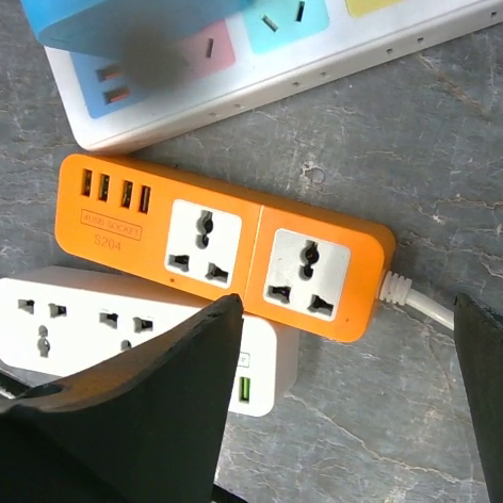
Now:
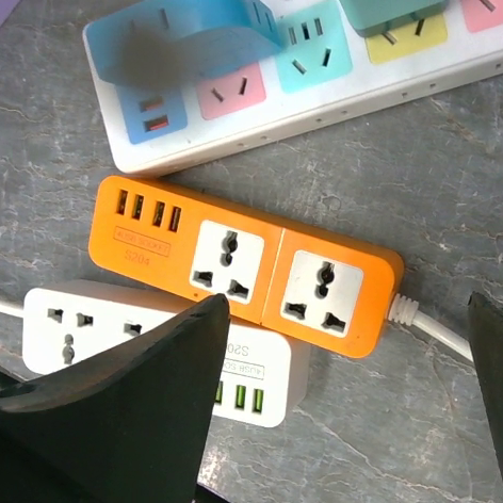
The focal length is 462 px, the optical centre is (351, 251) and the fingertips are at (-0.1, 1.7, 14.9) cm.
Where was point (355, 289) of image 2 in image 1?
[342, 269]
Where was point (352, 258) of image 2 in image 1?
[337, 236]
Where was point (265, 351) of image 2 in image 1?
[250, 338]
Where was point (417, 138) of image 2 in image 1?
[405, 100]
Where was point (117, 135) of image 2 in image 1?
[75, 109]
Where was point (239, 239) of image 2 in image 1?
[215, 219]
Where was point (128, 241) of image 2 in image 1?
[96, 225]
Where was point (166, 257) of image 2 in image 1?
[138, 241]
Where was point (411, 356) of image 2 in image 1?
[406, 336]
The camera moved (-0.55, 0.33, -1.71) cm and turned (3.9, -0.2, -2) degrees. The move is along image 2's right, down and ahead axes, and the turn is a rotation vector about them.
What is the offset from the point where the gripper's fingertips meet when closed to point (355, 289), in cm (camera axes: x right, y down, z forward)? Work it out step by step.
Same point in image 1: (342, 269)
Lens distortion: small
Corrected for the turn = (342, 269) rotated by (-3.9, 0.2, 2) degrees = (342, 300)
Parallax in x = 342 - 355 = -13 px
Pixels from centre = 342 - 351 = -9 px
Depth = (focal length * move right - pixels from centre * move ahead) / parallax = (462 * (-0.55) - (-9) * (-1.71)) / (-13) = (-254.1 - 15.39) / (-13) = -269.49 / (-13) = 20.7 cm
Right of the camera = (x - centre x) * depth / focal length = (355 - 351) * 20.7 / 462 = 0.2 cm
Down from the camera = (y - centre y) * depth / focal length = (289 - 251) * 20.7 / 462 = 1.7 cm
Offset = (right, down, depth) - fingertips = (0.2, 1.7, 20.7) - (-0.1, 1.7, 14.9) = (0.3, 0.0, 5.8) cm
If I closed now, would that point be between the fingertips? no
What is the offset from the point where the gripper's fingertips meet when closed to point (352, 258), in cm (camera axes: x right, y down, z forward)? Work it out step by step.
Same point in image 1: (337, 236)
Lens distortion: small
Corrected for the turn = (337, 236) rotated by (-3.9, 0.2, 2) degrees = (339, 267)
Parallax in x = 339 - 352 = -13 px
Pixels from centre = 339 - 351 = -12 px
Depth = (focal length * move right - pixels from centre * move ahead) / parallax = (462 * (-0.55) - (-12) * (-1.71)) / (-13) = (-254.1 - 20.52) / (-13) = -274.62 / (-13) = 21.1 cm
Right of the camera = (x - centre x) * depth / focal length = (352 - 351) * 21.1 / 462 = 0.0 cm
Down from the camera = (y - centre y) * depth / focal length = (258 - 251) * 21.1 / 462 = 0.3 cm
Offset = (right, down, depth) - fingertips = (0.0, 0.3, 21.1) - (-0.1, 1.7, 14.9) = (0.1, -1.4, 6.2) cm
If I closed now, would that point be between the fingertips? no
